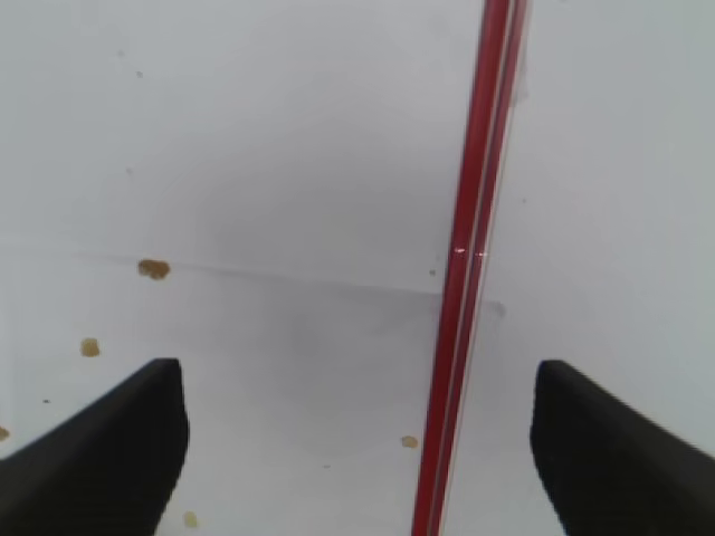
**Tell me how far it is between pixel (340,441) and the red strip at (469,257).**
Roughly 8.0 centimeters.

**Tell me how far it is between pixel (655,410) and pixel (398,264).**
Roughly 10.8 centimeters.

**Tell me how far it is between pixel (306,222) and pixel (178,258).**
Roughly 4.1 centimeters.

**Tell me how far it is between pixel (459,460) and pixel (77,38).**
Roughly 17.9 centimeters.

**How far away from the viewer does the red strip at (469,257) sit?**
Close to 17.0 centimeters.

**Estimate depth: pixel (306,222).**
Approximately 16.3 centimeters.

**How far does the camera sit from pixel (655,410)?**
19.4 centimeters, roughly.

